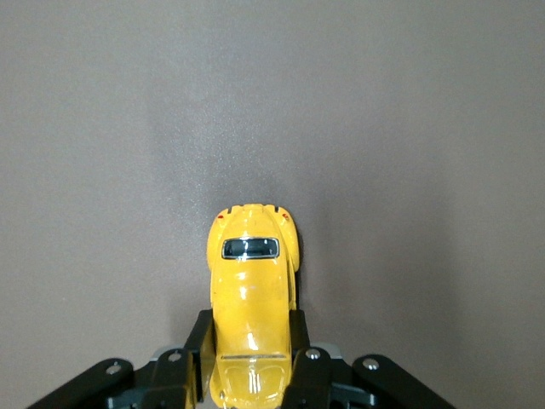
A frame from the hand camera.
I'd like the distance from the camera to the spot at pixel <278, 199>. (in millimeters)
181 mm

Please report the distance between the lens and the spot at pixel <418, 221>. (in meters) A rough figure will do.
0.18 m

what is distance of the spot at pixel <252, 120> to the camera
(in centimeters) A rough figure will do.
18 cm

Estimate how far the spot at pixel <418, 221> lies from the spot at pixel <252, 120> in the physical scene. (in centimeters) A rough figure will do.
11 cm

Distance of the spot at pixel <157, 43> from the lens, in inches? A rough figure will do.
7 in

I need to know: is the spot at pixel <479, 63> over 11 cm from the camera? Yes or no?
yes

